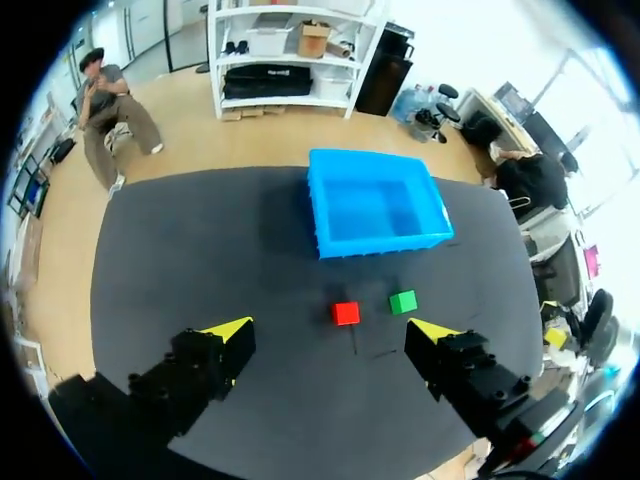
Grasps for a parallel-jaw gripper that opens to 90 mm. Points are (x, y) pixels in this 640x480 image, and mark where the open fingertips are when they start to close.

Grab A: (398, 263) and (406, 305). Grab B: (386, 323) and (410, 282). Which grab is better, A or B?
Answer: B

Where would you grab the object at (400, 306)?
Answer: [[380, 304], [418, 301]]

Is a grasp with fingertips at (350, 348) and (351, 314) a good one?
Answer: No

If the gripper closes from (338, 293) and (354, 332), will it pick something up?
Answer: Yes

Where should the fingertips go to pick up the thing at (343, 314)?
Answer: [[325, 316], [360, 311]]

